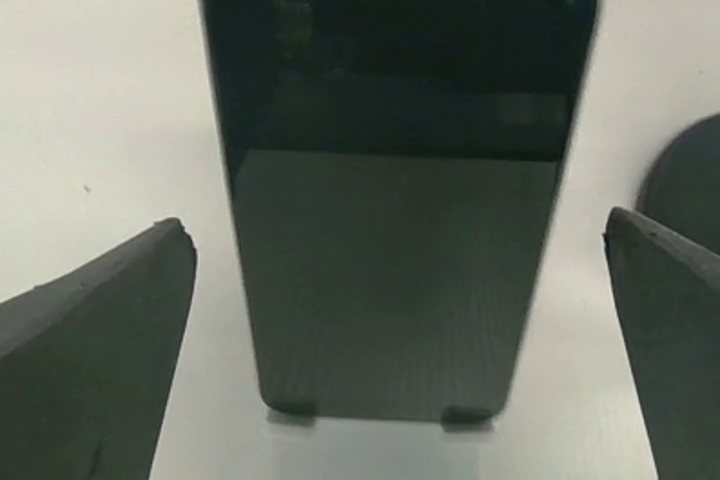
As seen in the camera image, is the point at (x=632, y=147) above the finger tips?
yes
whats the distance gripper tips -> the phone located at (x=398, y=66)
3.9cm
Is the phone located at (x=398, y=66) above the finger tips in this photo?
yes
